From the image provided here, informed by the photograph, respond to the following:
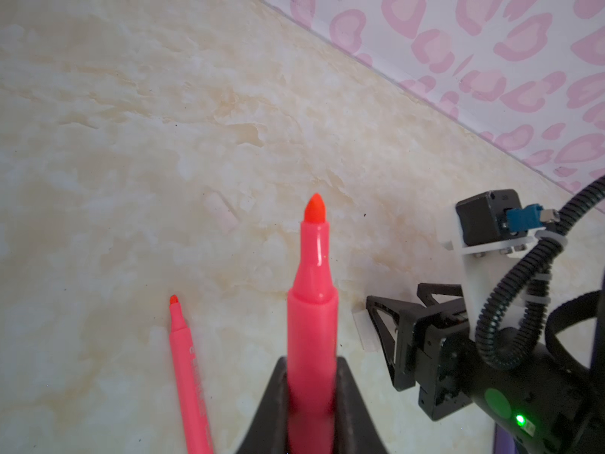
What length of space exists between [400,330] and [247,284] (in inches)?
5.25

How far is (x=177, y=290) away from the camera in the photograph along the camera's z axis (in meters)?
0.21

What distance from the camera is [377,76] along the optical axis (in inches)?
16.37

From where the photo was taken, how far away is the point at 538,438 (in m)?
0.13

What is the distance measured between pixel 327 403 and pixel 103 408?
0.19 m

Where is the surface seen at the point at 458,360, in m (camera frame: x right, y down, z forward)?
(0.107, 0.086, 0.171)

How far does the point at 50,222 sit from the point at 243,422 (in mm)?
206

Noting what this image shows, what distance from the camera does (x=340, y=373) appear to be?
70 millimetres

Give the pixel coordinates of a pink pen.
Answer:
(312,290)

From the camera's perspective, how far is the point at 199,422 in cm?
17.9

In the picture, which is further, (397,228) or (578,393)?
(397,228)

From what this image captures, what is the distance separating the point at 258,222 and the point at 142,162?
4.58 inches

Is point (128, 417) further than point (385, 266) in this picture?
No

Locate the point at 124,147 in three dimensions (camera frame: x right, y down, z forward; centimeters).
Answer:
(-16.2, -6.8, 23.8)

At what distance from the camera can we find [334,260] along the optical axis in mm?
273

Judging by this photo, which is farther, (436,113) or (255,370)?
(436,113)

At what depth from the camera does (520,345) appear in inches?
5.84

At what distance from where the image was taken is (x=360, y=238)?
293 millimetres
